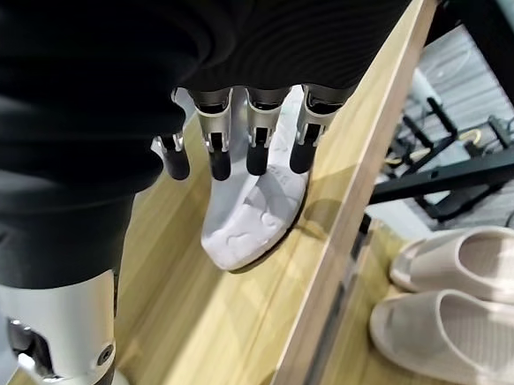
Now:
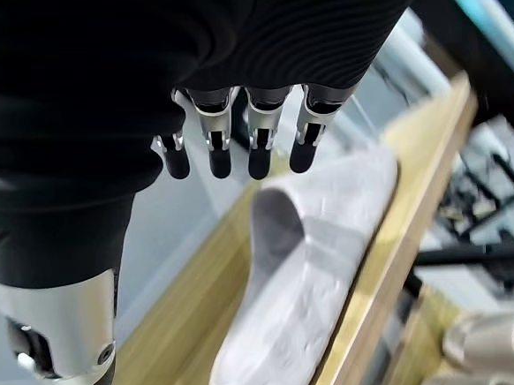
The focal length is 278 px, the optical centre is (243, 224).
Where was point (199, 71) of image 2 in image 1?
on the gripper
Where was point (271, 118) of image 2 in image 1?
on the gripper
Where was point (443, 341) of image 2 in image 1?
[391, 269]
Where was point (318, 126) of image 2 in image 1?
on the gripper
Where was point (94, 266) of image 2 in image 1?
on the gripper
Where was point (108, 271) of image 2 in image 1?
on the gripper
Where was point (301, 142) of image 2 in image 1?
on the gripper
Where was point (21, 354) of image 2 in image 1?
on the gripper
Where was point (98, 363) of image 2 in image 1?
on the gripper
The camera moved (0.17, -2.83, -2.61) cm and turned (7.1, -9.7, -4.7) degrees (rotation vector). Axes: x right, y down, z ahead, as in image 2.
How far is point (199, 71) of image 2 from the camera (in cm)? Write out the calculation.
In image 1: it moves with the camera, so can't triangulate
Depth by eye: about 7.6 cm
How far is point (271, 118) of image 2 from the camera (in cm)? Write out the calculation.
In image 1: it moves with the camera, so can't triangulate
Depth by eye: about 14.0 cm
